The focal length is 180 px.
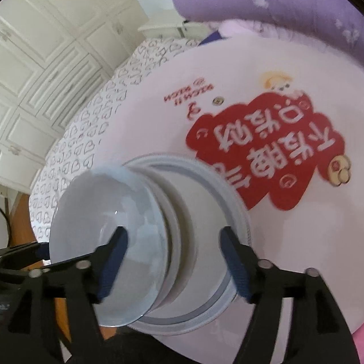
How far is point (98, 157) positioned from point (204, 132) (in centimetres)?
19.5

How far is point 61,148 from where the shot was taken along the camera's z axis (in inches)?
43.88

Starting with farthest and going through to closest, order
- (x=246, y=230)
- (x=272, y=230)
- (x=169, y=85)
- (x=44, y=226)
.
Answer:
(x=44, y=226) > (x=169, y=85) > (x=272, y=230) > (x=246, y=230)

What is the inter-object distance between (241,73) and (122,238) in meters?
0.304

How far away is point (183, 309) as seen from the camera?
0.142m

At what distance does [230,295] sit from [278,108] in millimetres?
241

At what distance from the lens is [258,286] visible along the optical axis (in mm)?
63

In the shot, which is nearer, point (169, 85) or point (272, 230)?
point (272, 230)

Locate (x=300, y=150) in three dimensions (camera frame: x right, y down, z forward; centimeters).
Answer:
(15.1, -3.9, 18.3)

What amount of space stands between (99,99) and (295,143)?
4.478 feet

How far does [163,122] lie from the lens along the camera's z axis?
266 millimetres

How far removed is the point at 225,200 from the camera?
158 mm

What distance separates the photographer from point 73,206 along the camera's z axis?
154 mm

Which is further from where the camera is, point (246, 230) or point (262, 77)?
point (262, 77)

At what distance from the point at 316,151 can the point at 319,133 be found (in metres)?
0.031

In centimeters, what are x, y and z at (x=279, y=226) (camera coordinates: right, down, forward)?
(10.8, 4.8, 16.8)

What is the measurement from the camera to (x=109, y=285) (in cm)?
7.3

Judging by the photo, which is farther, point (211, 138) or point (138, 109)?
point (138, 109)

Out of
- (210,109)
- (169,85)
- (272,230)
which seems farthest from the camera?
(169,85)

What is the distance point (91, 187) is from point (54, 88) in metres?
1.658

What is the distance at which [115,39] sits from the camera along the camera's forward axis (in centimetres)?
119.9

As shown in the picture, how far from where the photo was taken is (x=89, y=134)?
1.025m

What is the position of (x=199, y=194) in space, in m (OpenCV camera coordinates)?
(0.018, 0.013, 0.184)
